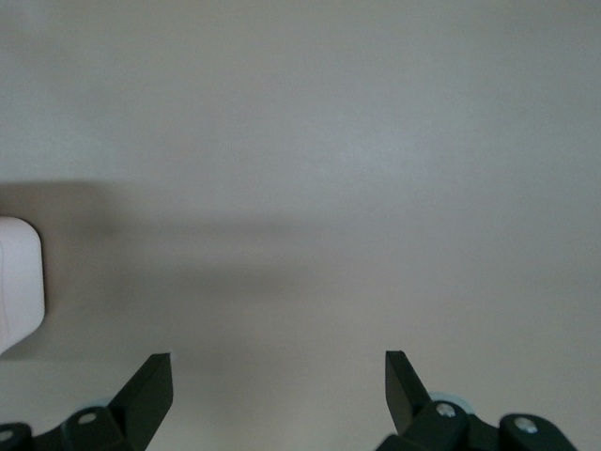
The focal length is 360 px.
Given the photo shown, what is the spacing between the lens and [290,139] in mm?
561

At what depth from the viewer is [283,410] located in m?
0.618

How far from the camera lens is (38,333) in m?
0.608

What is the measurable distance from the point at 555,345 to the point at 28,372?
88.9 centimetres

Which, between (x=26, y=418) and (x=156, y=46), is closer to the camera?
(x=156, y=46)

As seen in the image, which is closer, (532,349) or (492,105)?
(492,105)

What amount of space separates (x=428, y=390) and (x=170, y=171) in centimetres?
55.7

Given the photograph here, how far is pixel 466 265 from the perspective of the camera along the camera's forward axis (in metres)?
0.580

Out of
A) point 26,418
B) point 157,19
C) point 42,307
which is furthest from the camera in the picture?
point 26,418

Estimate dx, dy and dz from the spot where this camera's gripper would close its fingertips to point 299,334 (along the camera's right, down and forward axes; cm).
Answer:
(0.5, 11.9, 43.7)

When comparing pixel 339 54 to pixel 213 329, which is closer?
pixel 339 54

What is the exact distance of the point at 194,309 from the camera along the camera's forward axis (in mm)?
598

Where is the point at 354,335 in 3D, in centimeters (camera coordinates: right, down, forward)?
(8.5, 18.0, 59.9)

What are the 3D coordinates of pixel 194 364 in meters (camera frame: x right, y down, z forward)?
(-0.182, 0.231, 0.610)

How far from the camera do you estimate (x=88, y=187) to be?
0.575m

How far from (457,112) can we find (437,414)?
53.6 centimetres

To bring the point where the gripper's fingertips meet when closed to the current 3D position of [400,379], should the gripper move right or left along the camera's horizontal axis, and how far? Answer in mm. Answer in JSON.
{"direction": "right", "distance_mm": 44}

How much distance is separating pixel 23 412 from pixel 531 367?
34.31 inches

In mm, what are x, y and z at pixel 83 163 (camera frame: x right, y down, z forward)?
(-348, -100, 571)

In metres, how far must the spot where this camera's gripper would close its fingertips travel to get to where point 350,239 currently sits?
0.426

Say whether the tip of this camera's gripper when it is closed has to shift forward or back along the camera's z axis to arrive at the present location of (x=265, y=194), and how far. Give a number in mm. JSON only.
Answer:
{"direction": "forward", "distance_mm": 408}

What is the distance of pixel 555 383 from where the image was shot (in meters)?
0.603

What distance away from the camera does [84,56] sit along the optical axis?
0.550 meters

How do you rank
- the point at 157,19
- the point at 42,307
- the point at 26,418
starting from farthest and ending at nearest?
the point at 26,418, the point at 42,307, the point at 157,19

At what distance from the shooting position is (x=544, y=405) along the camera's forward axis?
23.93 inches

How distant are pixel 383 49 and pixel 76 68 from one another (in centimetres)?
46.9

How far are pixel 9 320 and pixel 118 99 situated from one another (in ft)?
1.162
